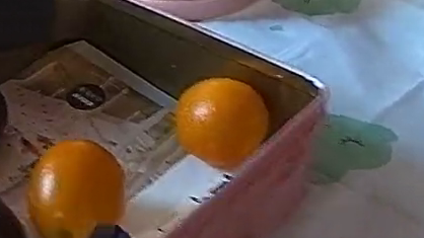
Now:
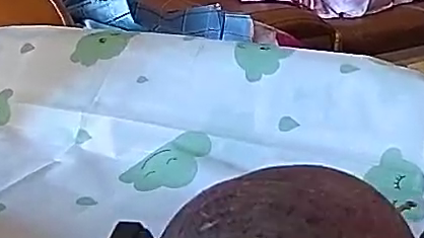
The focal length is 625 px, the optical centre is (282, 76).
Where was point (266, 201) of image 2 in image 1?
moved
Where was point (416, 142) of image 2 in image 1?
out of view
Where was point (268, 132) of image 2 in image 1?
out of view
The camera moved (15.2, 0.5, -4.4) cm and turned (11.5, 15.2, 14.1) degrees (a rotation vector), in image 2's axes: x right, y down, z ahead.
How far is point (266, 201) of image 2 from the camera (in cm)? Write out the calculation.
Same point in image 1: it moved, so can't triangulate
Depth ≈ 10.1 cm
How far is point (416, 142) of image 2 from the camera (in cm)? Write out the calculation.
Same point in image 1: out of view, so can't triangulate
Depth ≈ 39.3 cm
